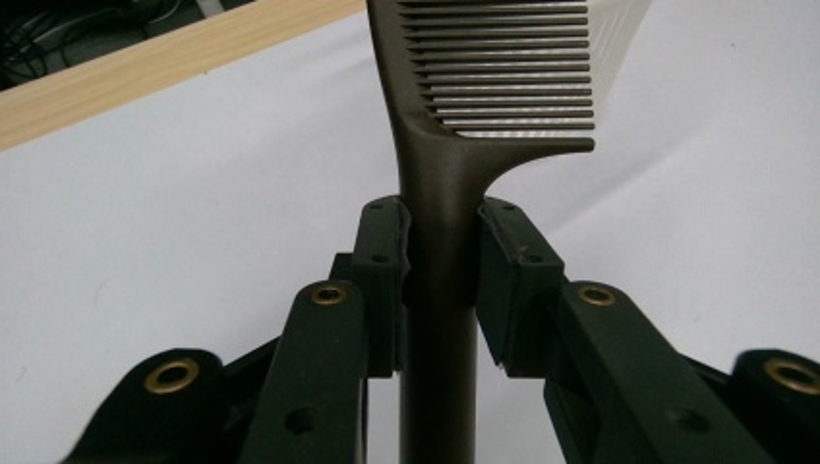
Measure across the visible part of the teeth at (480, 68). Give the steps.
Real size ≈ 4.3 cm
Edges: (416, 68), (588, 68)
Size in the image = 588 - 416 = 172 px
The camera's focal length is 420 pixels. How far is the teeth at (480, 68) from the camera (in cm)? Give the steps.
Distance from the camera = focal length * real size / size in the image = 420 * 4.3 / 172 = 10.5 cm
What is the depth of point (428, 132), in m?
0.10
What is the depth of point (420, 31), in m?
0.10
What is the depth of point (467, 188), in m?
0.10
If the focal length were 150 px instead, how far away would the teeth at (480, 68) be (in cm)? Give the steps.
Distance from the camera = focal length * real size / size in the image = 150 * 4.3 / 172 = 3.8 cm
